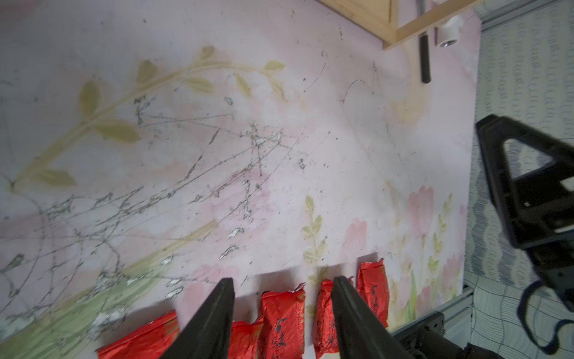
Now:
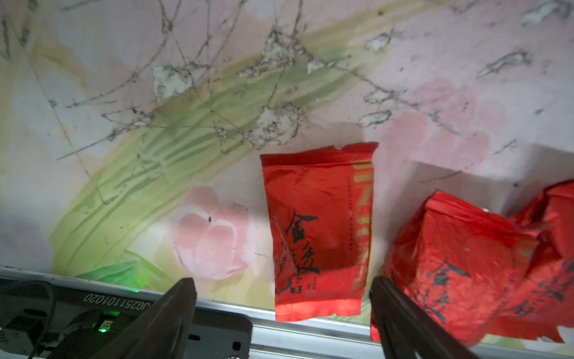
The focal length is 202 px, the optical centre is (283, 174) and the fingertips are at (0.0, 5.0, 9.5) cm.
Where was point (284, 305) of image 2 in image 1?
out of view
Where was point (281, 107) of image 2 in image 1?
[112, 308]
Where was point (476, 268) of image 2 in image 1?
[238, 353]
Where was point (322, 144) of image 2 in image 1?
[144, 318]
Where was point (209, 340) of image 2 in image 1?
out of view
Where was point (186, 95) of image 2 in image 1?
[27, 329]
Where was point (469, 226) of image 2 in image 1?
[232, 331]
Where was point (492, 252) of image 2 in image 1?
[243, 340]
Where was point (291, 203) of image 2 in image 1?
out of view
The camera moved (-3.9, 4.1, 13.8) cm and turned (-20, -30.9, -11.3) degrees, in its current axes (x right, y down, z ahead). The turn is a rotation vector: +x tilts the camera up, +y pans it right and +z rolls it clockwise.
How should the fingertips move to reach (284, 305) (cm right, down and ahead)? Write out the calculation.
In image 1: out of view, so can't triangulate
Depth by eye ≈ 11.6 cm
Right of the camera ≈ 0.1 cm
Down from the camera ≈ 7.1 cm
Offset = (right, down, depth) - fingertips = (0.1, 7.1, 11.6) - (0.0, 5.0, 9.5) = (0.1, 2.1, 2.1) cm
Between the fingers? no
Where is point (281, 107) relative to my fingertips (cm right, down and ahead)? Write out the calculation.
In image 1: (112, 308)
Lens distortion: small, but non-square pixels can throw off triangulation
Depth by eye ≈ 9.7 cm
Right of the camera ≈ -0.1 cm
Down from the camera ≈ -3.0 cm
Offset = (right, down, depth) - fingertips = (-0.1, -3.0, 9.7) - (0.0, 5.0, 9.5) = (-0.1, -8.0, 0.2) cm
Between the fingers? no
